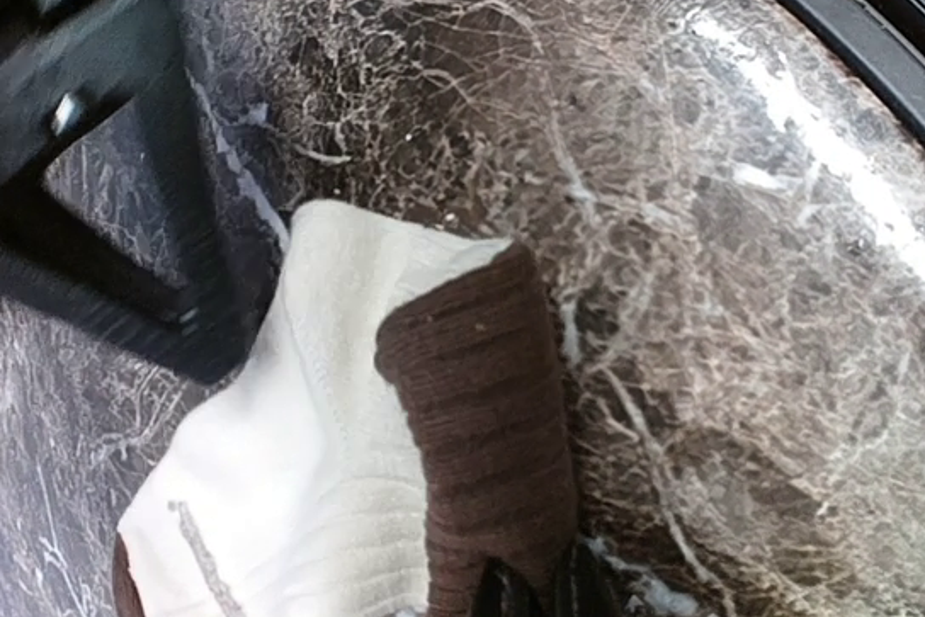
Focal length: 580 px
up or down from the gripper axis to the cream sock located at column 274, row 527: down
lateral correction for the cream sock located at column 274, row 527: left
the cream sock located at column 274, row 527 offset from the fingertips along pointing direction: 2.3 cm
